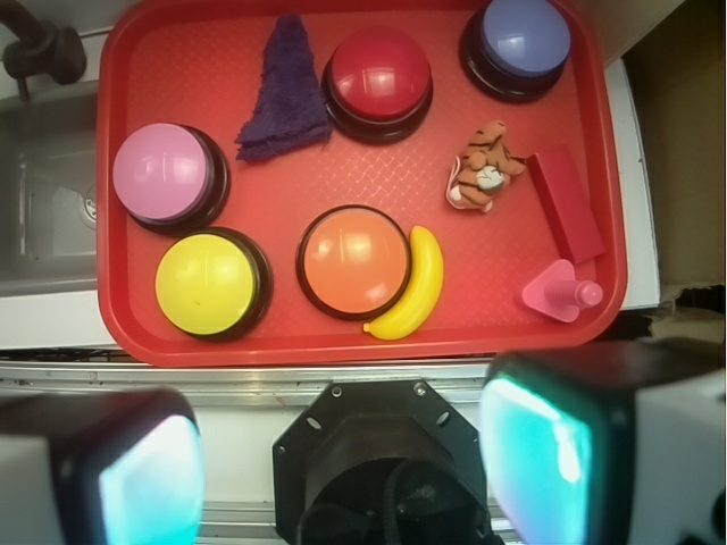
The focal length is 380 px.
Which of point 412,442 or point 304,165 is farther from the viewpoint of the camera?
point 304,165

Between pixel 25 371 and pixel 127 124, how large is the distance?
22.4cm

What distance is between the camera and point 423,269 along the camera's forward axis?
277 millimetres

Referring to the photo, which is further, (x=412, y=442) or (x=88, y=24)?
(x=88, y=24)

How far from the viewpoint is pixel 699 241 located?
0.269 metres

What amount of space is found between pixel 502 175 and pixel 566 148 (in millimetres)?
70

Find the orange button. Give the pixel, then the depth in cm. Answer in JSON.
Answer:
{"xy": [353, 259], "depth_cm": 26.3}

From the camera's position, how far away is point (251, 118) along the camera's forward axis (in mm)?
285

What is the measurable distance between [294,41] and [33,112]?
23.9cm

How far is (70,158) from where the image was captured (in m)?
0.300

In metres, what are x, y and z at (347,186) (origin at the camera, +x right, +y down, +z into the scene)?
(0.001, -0.073, 0.298)

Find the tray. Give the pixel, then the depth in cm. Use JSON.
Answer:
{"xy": [126, 329], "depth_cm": 28.6}

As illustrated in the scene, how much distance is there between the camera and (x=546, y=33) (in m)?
0.272

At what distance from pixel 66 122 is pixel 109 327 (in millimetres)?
183

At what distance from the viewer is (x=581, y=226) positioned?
0.935 ft

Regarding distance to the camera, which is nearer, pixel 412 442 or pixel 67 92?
pixel 412 442

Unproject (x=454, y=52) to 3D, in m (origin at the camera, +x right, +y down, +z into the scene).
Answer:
(0.093, -0.190, 0.307)

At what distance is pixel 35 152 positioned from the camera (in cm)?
30.0

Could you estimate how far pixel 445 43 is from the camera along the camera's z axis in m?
0.307
